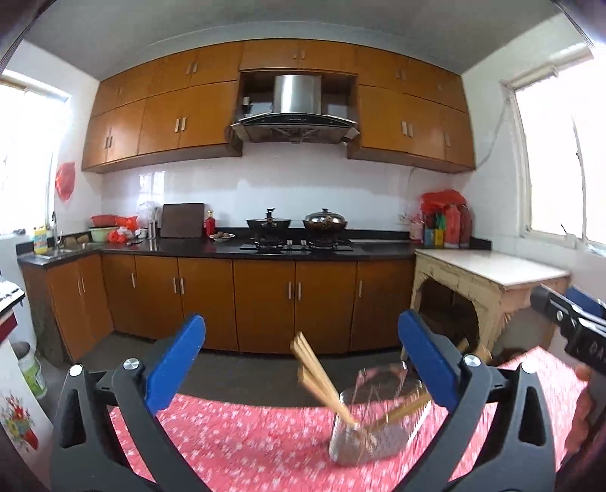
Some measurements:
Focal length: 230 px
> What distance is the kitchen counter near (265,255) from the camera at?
approximately 134 cm
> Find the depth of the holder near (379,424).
approximately 24 cm
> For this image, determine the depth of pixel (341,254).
approximately 138 cm
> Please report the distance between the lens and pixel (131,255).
approximately 129 cm
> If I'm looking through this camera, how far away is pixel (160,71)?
approximately 128 cm
